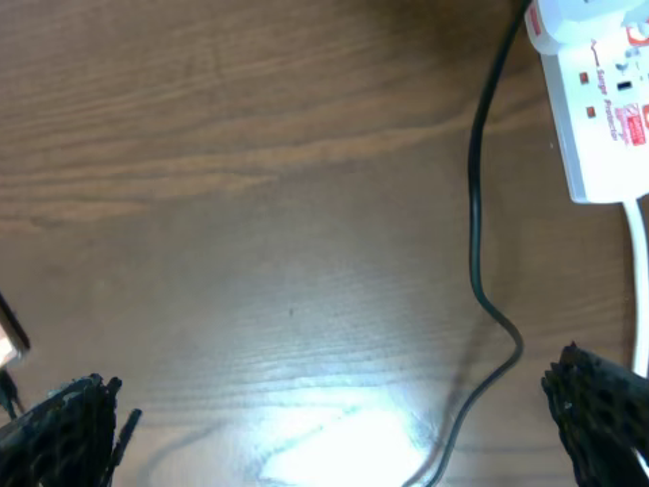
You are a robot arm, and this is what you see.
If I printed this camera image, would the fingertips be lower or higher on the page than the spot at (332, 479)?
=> higher
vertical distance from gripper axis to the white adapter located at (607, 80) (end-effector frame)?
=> up 50 millimeters
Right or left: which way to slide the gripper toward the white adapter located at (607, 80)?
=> right
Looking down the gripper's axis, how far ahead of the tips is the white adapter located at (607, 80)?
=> 222 millimeters
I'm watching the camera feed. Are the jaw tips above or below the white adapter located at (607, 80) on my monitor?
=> below
